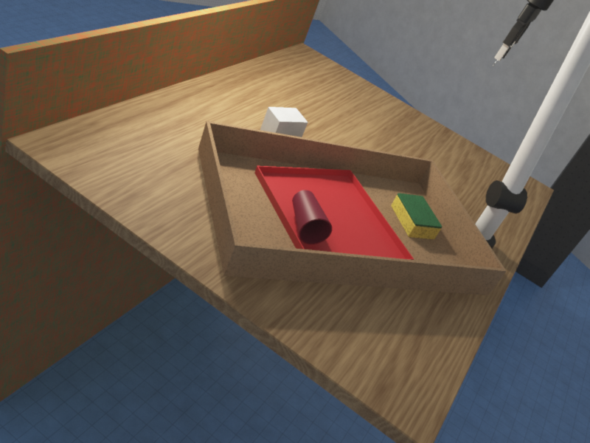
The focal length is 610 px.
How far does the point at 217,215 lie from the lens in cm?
118.8

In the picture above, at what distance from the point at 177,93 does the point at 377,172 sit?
546mm

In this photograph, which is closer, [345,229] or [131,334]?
[345,229]

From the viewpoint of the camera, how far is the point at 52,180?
116.7 cm

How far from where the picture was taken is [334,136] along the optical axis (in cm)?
166.2

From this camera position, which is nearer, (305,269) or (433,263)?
(305,269)

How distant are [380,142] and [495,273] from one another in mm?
578

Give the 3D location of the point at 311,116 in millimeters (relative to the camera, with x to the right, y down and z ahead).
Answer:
(46, -293, 1710)

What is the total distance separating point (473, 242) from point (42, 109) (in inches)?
37.87

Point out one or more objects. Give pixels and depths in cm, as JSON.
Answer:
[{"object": "sponge", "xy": [416, 216], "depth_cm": 140.1}, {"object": "cup", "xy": [307, 213], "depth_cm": 122.5}, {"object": "tray", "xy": [339, 206], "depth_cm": 139.7}]

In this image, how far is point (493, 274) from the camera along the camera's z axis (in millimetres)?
1291

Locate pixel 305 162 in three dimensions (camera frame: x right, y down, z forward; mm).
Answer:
(26, -143, 1481)

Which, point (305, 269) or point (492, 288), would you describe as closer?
point (305, 269)

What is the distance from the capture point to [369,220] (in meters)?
1.394

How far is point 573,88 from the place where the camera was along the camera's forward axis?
126.9cm

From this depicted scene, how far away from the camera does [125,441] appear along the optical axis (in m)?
1.794

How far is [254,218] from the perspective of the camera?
1.260 meters

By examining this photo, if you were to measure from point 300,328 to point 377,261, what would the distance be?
0.214 meters
